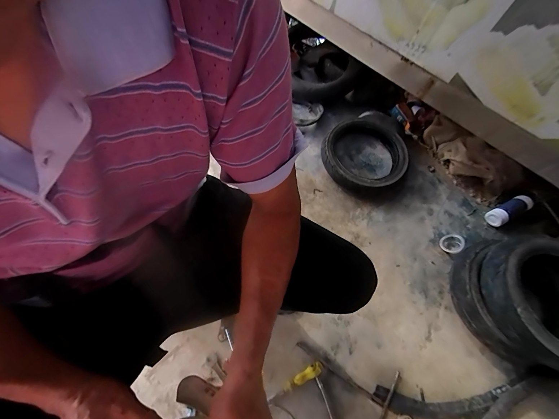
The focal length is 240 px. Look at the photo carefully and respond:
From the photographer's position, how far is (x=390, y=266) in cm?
86.8

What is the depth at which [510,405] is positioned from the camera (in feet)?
2.227

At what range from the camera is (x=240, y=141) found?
0.880 ft

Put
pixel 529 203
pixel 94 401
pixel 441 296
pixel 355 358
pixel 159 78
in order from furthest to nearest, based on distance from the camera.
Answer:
pixel 529 203 > pixel 441 296 > pixel 355 358 > pixel 94 401 > pixel 159 78

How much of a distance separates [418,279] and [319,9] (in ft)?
3.485

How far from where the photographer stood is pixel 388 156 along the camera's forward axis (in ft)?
3.488

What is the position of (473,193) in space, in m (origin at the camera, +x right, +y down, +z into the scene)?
(0.781, -0.065, 0.987)

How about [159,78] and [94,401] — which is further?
[94,401]

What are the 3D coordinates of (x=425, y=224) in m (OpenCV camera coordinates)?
(0.567, 0.058, 0.951)

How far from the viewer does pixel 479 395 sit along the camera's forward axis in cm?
70.8

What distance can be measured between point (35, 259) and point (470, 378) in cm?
105.4

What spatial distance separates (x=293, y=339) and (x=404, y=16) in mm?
1062

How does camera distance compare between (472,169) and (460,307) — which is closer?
(460,307)

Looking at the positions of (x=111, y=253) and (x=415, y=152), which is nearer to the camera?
(x=111, y=253)

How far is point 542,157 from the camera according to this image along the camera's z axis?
2.377 ft

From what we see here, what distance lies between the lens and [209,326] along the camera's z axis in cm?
73.7

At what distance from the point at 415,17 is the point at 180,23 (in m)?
0.886

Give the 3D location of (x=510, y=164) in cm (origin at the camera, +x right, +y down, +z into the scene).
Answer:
(78.1, -15.1, 82.8)

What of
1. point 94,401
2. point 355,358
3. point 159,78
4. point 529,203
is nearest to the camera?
point 159,78

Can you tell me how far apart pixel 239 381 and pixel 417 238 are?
2.759ft

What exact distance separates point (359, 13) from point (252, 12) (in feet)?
2.892

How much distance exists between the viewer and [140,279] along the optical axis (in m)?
0.382

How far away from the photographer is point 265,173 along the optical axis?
0.991 ft
